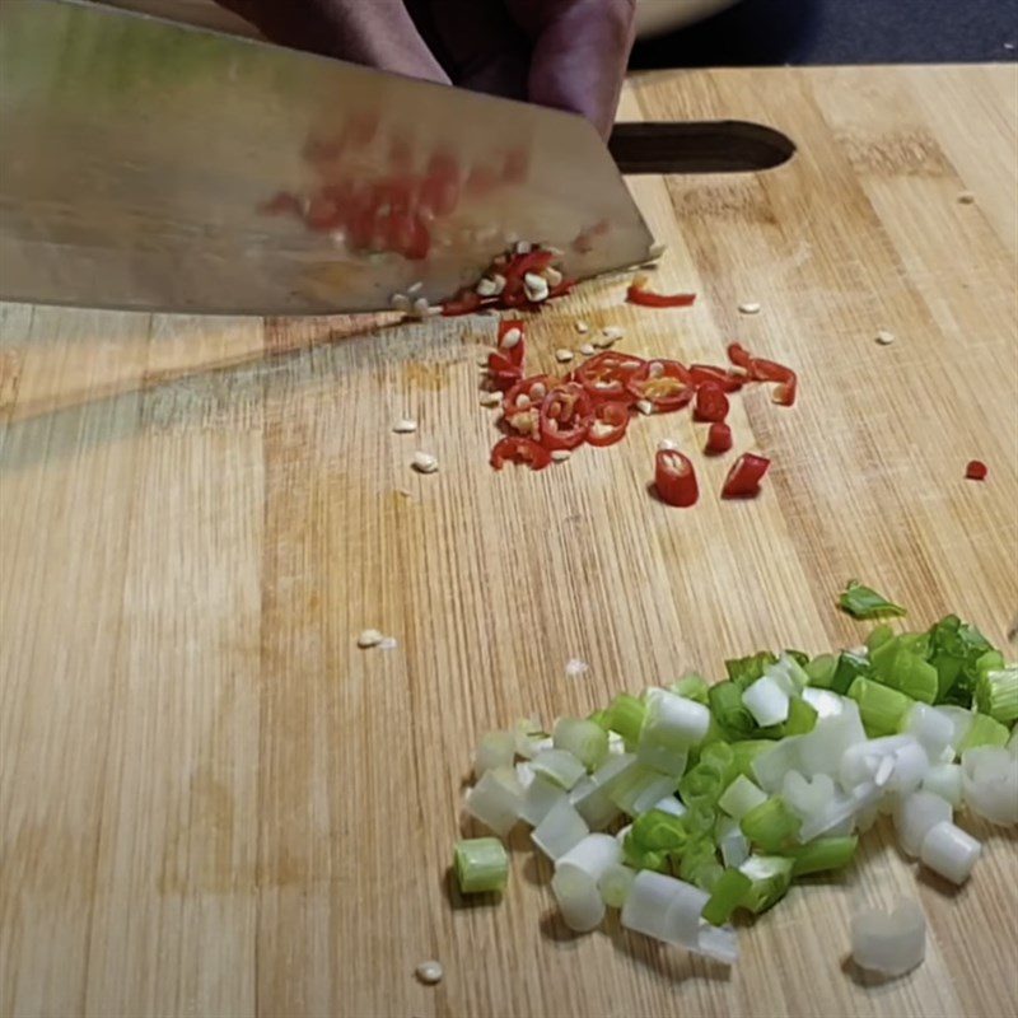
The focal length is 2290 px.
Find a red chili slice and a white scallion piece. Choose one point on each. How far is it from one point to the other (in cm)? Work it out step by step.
Red chili slice: pixel (662, 384), depth ≈ 36.7 cm
White scallion piece: pixel (890, 939), depth ≈ 28.4 cm
Gap in the image plane ≈ 7.7 cm
Depth gap = 36.7 - 28.4 = 8.3 cm
Distance = √(gap in the image plane² + depth gap²) = √(7.7² + 8.3²) = 11.3 cm
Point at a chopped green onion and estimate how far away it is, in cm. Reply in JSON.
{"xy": [822, 855], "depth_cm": 29.5}
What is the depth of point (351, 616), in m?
0.33
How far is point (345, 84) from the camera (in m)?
0.36
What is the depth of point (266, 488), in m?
0.35
